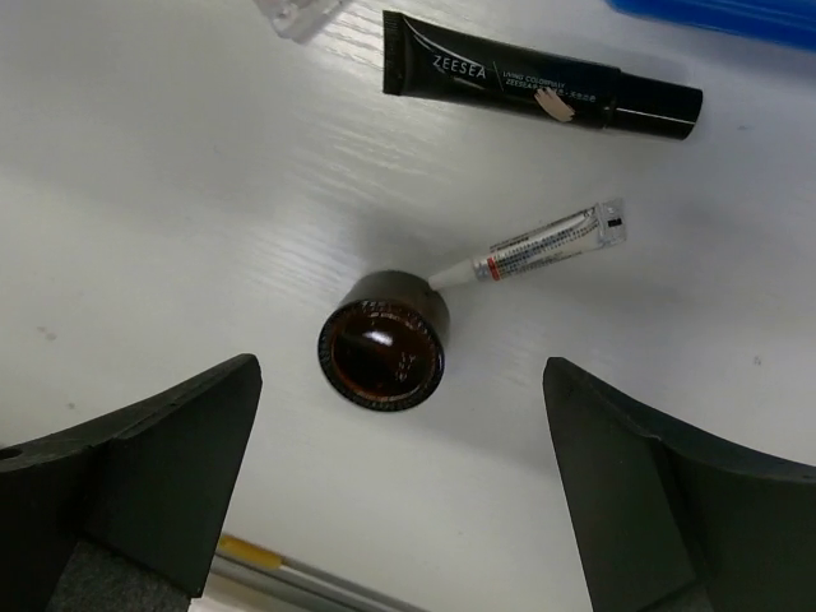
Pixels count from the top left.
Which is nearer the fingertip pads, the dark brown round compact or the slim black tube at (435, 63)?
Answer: dark brown round compact
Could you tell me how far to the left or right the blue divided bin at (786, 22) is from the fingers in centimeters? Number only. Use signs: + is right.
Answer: +10.3
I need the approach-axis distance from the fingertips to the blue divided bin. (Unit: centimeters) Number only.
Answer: 6.1
